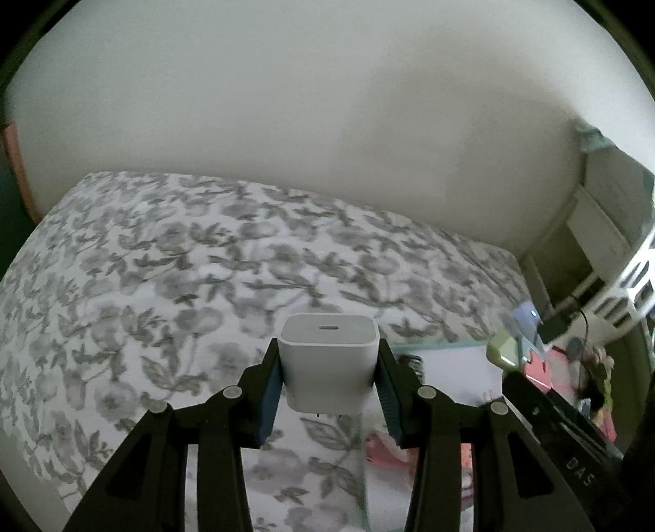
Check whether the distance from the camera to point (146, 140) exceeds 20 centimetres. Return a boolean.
True

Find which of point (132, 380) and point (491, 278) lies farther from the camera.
point (491, 278)

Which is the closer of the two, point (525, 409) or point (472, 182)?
point (525, 409)

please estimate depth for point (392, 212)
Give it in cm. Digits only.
55.1

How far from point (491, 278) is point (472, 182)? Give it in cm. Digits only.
21.6

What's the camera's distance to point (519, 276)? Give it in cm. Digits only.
48.7

